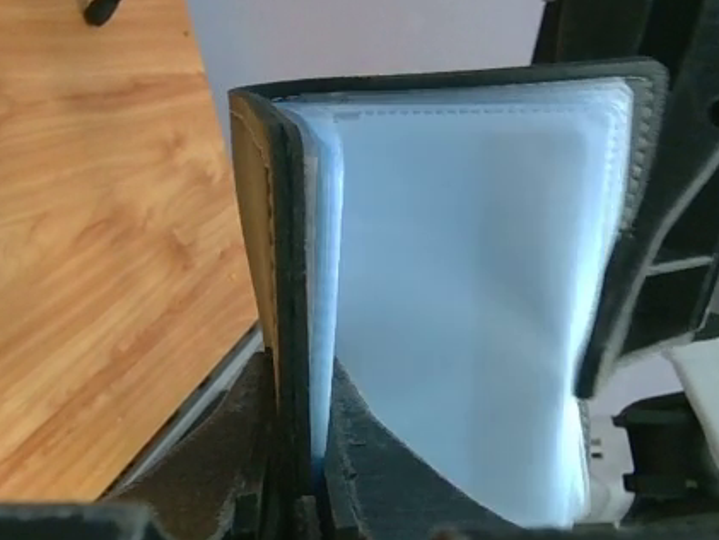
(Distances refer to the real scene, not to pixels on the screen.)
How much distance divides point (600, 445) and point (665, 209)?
0.40 m

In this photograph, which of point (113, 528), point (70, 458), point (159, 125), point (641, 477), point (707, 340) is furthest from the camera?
point (159, 125)

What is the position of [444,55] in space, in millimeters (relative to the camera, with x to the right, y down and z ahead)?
(83, -212, 743)

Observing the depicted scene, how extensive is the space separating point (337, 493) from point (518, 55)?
2.320 ft

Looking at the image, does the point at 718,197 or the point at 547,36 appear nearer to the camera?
the point at 718,197

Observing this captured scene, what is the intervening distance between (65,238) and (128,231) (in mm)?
80

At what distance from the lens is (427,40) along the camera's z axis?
2.430ft

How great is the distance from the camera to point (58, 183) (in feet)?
1.62

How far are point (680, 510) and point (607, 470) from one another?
2.08 inches

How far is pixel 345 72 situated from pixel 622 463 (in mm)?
459

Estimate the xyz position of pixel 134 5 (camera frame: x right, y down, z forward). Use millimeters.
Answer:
(-196, -229, 629)

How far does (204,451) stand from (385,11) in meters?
0.71

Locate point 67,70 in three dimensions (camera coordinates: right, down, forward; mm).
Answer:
(-212, -145, 522)

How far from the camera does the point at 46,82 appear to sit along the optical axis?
499mm

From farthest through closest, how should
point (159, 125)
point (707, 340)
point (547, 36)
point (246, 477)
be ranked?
1. point (159, 125)
2. point (707, 340)
3. point (547, 36)
4. point (246, 477)

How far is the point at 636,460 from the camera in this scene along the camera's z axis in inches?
20.51

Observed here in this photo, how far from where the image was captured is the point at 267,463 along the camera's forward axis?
9.1 centimetres

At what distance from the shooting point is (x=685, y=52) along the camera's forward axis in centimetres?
18.9

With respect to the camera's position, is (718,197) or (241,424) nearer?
(241,424)

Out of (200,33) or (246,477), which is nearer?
(246,477)

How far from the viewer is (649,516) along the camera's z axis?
0.49 m

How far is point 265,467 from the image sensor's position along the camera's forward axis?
0.09 meters

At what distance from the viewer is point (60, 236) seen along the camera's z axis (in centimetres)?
48.6
